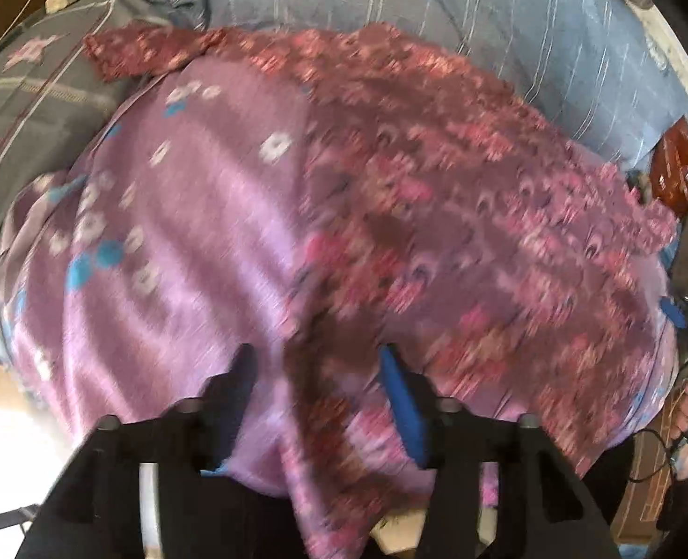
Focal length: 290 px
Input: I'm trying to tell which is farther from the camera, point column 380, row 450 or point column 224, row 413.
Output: Point column 380, row 450 is deeper.
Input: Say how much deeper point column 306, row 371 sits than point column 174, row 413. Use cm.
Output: Point column 306, row 371 is farther by 6.5 cm.
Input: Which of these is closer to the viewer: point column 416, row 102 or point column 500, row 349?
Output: It's point column 500, row 349.
